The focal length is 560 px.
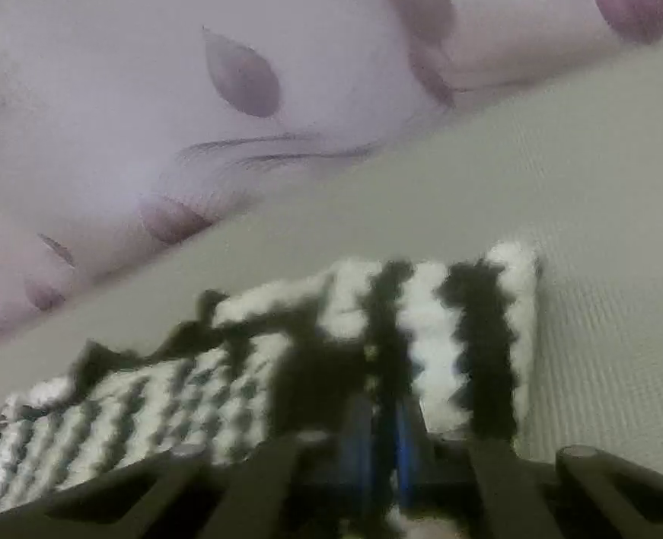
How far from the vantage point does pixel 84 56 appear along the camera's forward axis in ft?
1.484

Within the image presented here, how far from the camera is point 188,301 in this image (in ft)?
1.375

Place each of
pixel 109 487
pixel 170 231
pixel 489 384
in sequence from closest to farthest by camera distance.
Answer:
pixel 109 487 < pixel 489 384 < pixel 170 231

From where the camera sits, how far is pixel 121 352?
398 mm

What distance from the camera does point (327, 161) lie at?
0.482 meters

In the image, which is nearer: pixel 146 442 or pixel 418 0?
pixel 146 442

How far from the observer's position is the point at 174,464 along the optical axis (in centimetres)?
8.5

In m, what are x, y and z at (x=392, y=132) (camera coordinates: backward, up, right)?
(-0.456, 0.113, 0.049)

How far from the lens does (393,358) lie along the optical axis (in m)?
0.195

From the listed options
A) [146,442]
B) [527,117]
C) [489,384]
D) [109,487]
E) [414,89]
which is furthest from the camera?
[414,89]

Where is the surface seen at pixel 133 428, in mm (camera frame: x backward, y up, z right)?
(-272, -81, -102)

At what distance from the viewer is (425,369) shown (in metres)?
0.193

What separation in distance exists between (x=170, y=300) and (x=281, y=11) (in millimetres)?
243

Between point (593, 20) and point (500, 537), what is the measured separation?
0.403 meters

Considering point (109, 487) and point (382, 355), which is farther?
point (382, 355)

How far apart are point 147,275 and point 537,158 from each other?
1.207 ft

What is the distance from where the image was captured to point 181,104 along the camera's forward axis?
0.475 metres

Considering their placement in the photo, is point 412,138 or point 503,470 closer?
point 503,470

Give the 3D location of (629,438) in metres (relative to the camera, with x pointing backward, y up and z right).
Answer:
(-0.153, -0.052, 0.091)

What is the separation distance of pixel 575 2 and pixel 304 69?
217 mm

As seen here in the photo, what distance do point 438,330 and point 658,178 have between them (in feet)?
0.461

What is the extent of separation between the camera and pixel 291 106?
1.514ft

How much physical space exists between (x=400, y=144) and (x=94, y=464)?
0.317 metres
